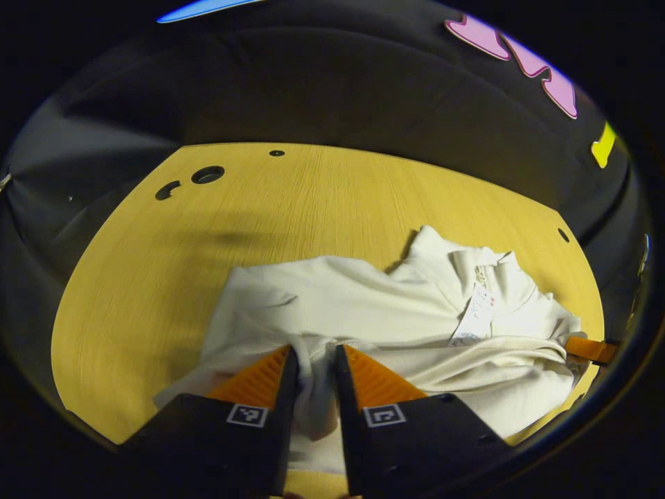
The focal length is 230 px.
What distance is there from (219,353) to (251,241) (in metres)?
0.13

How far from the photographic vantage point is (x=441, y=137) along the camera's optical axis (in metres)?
0.31

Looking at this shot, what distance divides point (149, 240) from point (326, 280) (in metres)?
0.22

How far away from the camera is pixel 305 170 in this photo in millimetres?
318

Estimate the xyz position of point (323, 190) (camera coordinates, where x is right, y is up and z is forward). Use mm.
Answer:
(-11, 89, 288)

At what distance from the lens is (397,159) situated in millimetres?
387

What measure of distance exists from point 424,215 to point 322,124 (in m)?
0.23

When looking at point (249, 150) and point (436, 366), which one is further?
point (249, 150)

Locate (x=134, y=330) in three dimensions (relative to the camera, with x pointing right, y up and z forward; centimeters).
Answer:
(-18.1, -8.4, 12.9)

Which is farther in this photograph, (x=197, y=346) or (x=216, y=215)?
(x=216, y=215)

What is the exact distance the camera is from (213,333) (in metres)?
0.14

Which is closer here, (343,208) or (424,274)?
(424,274)

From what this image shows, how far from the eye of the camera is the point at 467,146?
0.31 m

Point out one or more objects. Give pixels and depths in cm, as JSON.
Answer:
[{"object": "wooden table", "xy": [165, 263], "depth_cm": 18.3}, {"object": "cream garment", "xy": [372, 312], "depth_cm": 17.5}]

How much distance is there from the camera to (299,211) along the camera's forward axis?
0.26 m

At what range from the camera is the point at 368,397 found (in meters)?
0.07

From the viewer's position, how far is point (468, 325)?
17.3cm

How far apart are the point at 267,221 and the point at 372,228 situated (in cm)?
12.0
